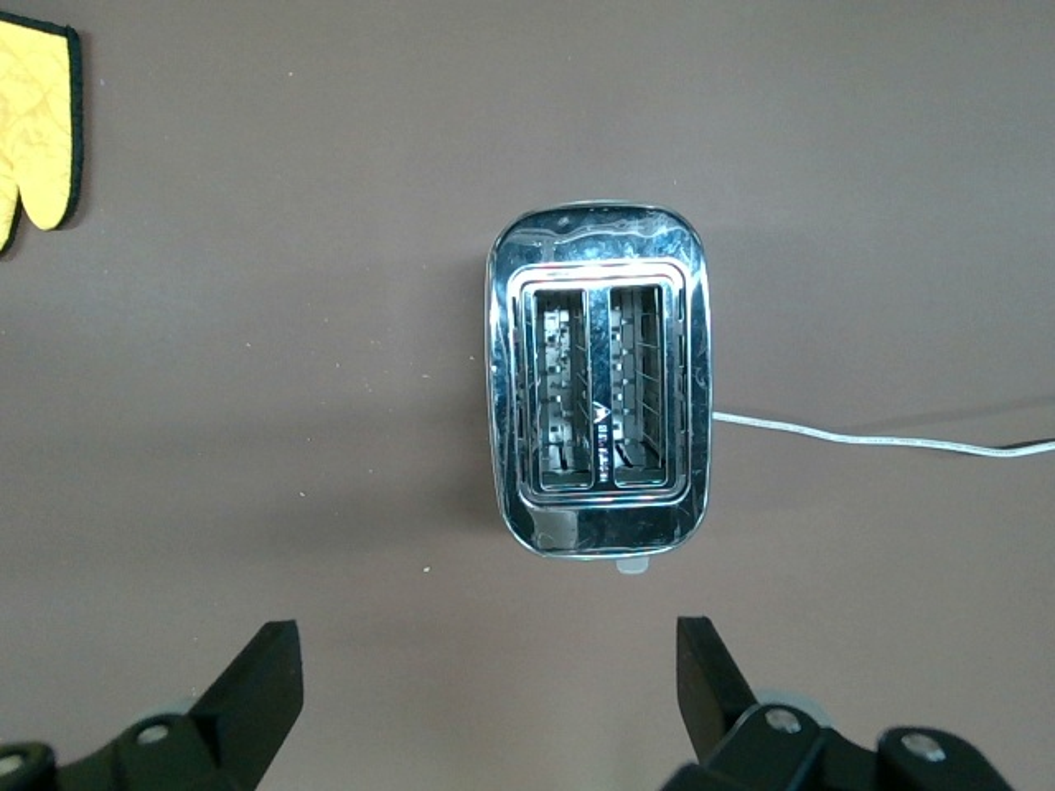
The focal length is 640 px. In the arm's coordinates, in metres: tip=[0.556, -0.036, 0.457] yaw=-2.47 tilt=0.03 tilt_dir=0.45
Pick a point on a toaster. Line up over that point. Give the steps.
Toaster: pixel (599, 396)
Going straight down, the gripper lands at: (525, 440)
Error right in the picture: about 0.051 m
Error up in the picture: about 0.030 m
Picture right, in the arm's axes = (cos(yaw), sin(yaw)) = (cos(-2.47), sin(-2.47)) = (-0.783, -0.622)
Picture up, in the arm's axes = (-sin(yaw), cos(yaw)) = (0.622, -0.783)
Move = error right * picture right + error up * picture up = 0.051 * (-0.783, -0.622) + 0.030 * (0.622, -0.783) = (-0.021, -0.055) m
New position = tip + move = (0.556, -0.036) + (-0.021, -0.055) = (0.535, -0.091) m
Length of the move = sqrt((-0.021)^2 + (-0.055)^2) = 0.059 m
Lined up before the move (within 0.02 m)? 0.059 >= 0.02, so no
